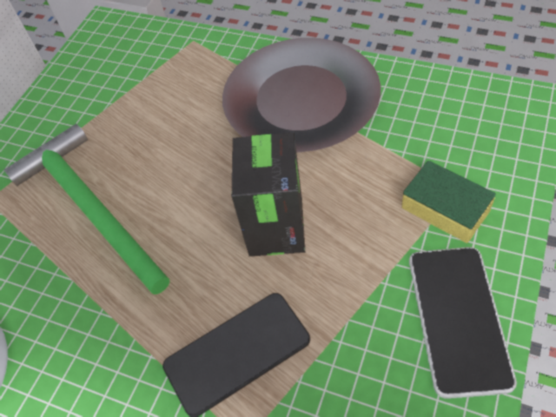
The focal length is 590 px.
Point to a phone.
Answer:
(234,354)

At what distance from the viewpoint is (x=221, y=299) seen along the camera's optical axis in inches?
25.76

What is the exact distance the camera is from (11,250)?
28.40 inches

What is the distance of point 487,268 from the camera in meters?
0.64

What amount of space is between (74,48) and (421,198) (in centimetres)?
59.9

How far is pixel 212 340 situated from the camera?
2.032 ft

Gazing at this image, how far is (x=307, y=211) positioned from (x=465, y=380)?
258mm

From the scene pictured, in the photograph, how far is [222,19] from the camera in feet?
7.06

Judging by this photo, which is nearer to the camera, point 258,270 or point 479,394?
point 479,394

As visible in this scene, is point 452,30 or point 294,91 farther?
point 452,30

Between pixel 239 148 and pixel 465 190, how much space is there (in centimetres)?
25.7

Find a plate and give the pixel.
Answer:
(302, 92)

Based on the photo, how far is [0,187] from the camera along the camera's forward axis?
0.78 meters

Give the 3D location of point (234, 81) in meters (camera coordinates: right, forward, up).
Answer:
(-0.061, 0.827, 0.178)

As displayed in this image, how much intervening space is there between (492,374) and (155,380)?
1.100 ft

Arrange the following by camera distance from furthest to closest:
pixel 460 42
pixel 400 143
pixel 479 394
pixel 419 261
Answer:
pixel 460 42 > pixel 400 143 > pixel 419 261 > pixel 479 394

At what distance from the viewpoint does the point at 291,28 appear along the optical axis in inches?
82.06

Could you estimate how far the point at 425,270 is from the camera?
0.64 m

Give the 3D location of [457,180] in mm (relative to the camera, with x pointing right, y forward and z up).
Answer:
(203, 669, 32)

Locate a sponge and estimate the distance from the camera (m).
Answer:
(447, 201), 0.655 m

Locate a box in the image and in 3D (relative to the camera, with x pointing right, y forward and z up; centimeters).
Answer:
(268, 194), at (-1.0, 57.9, 1.4)
